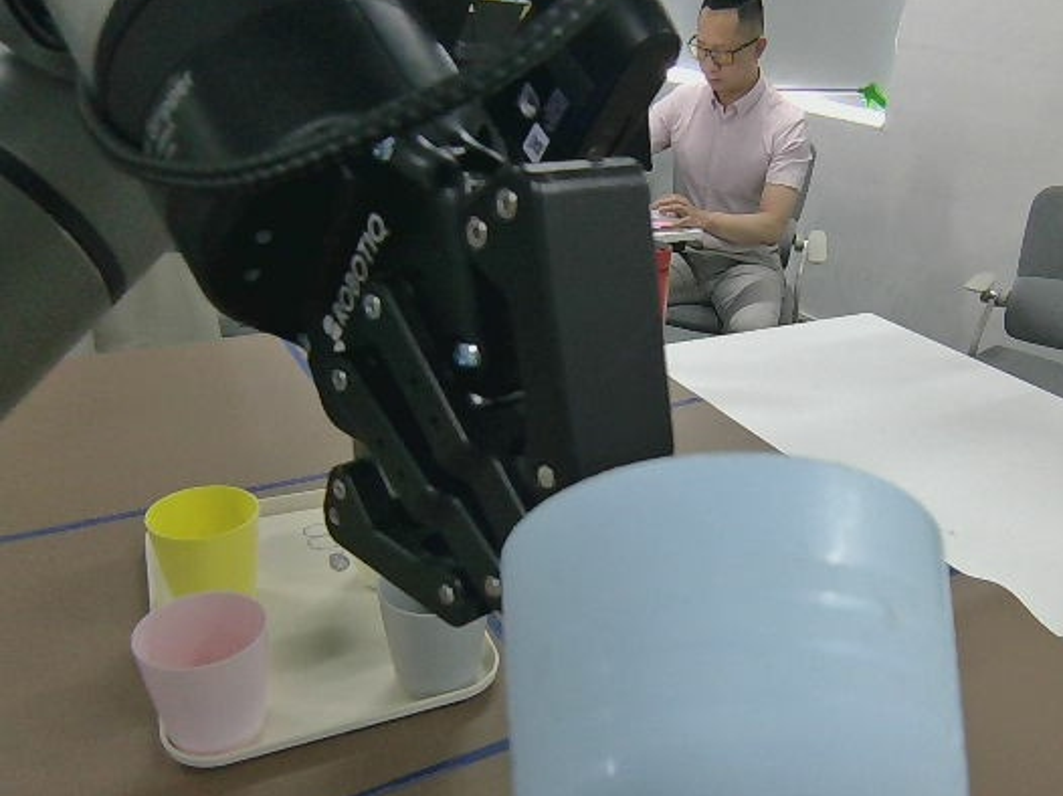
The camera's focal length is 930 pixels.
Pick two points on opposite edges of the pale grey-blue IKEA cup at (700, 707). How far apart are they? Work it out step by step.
Real span ~ 6.5 cm
Opposite edges: (509, 722), (959, 689)
Apparent span = sqrt((959 - 509)**2 + (722 - 689)**2) = 451 px
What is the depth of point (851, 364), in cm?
154.9
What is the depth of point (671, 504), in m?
0.134
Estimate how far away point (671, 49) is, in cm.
20.1
